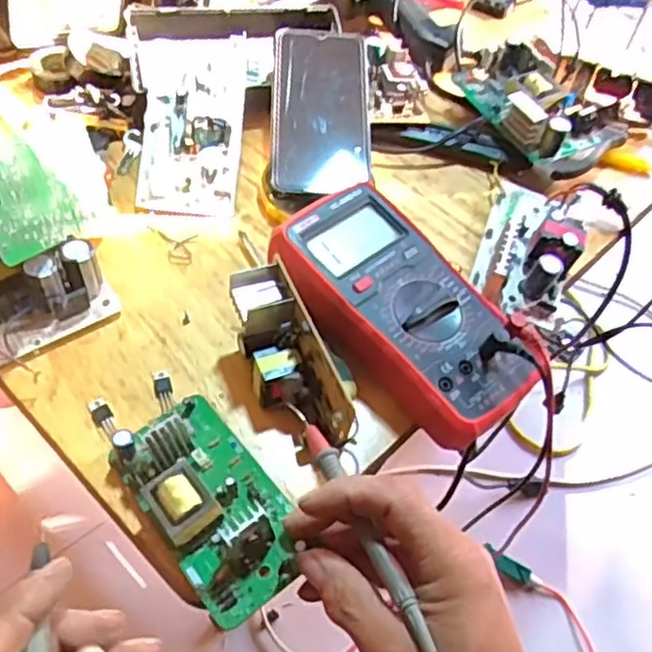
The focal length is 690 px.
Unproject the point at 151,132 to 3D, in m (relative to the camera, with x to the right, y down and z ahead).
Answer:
(-0.130, -0.144, 0.516)

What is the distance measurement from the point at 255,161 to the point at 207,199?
69 millimetres

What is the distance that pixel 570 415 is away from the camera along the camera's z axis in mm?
1076

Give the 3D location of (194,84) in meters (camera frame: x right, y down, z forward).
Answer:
(-0.101, -0.185, 0.531)

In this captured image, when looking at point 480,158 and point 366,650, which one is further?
point 480,158

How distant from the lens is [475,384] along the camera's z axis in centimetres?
41.4

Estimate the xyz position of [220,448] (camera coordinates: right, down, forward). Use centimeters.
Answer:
(-6.1, 7.1, 39.7)

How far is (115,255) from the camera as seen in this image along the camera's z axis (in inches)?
19.29

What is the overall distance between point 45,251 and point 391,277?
214 mm

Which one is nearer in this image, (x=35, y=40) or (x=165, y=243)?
(x=165, y=243)

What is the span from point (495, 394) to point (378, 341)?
7.6cm

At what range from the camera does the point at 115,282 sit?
1.567 ft

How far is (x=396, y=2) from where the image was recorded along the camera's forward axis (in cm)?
63.0

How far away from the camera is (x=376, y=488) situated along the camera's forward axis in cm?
32.0

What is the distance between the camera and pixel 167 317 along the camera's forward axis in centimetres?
46.3

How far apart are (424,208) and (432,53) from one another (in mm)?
168

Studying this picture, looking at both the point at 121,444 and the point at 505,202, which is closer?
the point at 121,444

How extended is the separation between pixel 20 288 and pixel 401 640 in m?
0.317

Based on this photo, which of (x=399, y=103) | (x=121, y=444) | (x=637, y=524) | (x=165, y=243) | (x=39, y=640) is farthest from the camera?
(x=637, y=524)

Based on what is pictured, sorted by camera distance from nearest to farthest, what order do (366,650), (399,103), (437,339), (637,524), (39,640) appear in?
(39,640) → (366,650) → (437,339) → (399,103) → (637,524)

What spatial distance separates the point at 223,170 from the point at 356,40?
170mm

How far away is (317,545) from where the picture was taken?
0.349 meters

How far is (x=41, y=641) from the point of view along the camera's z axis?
27.6 cm
